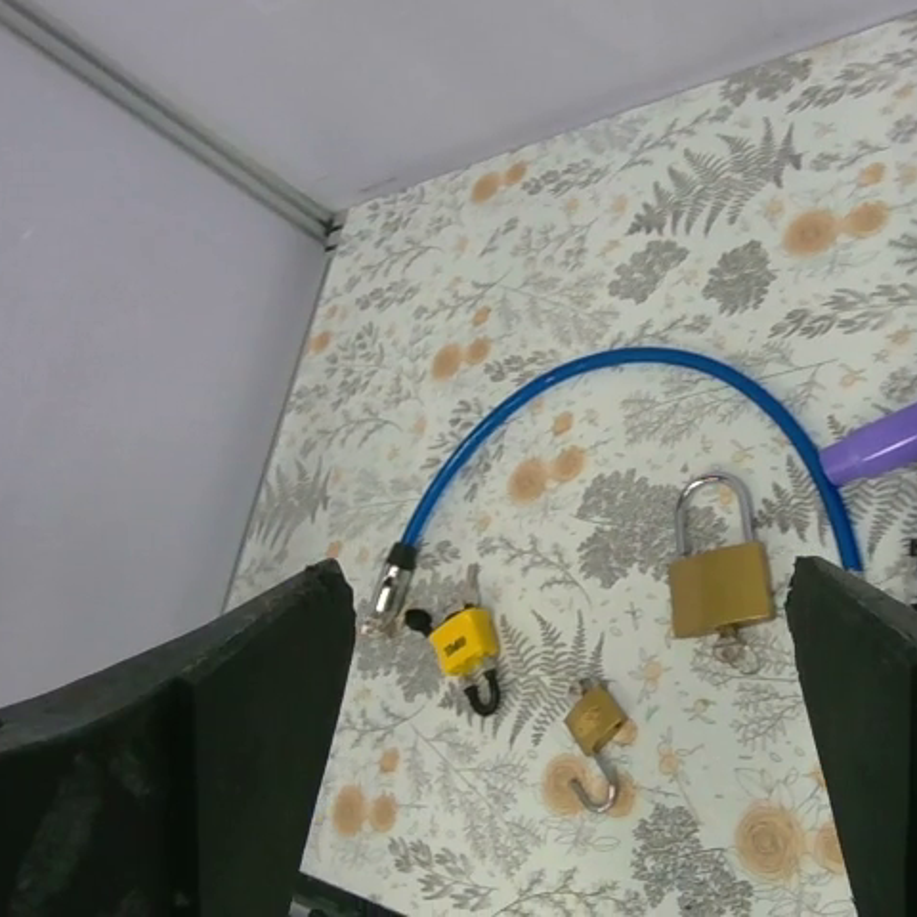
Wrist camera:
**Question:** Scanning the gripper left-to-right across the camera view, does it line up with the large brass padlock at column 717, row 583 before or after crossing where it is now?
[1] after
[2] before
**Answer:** [1]

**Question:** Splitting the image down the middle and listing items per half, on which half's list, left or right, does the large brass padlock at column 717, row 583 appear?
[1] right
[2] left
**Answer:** [1]

